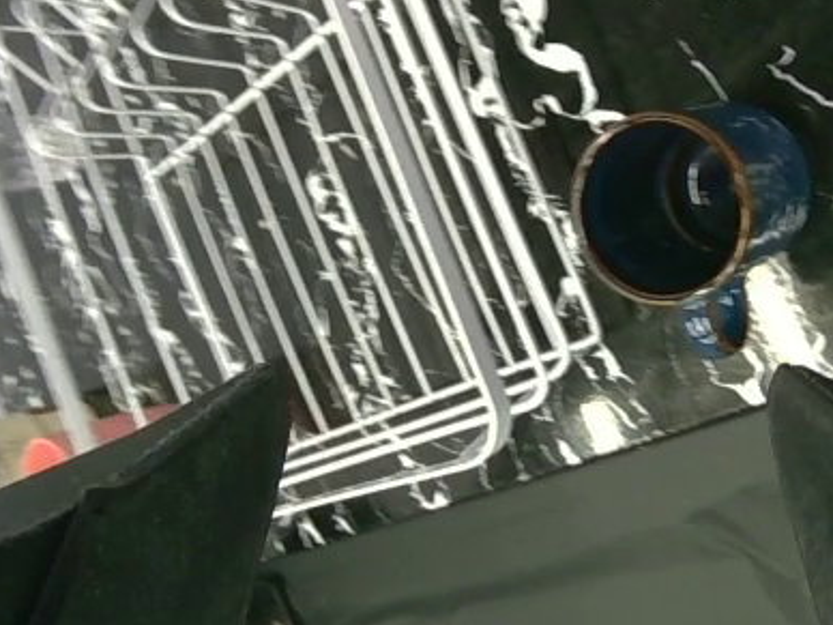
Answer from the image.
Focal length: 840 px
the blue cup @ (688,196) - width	6.7 centimeters.
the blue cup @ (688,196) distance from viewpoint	33.3 centimeters.
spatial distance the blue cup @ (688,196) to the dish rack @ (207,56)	33.3 centimeters.
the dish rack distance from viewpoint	51.2 centimeters.
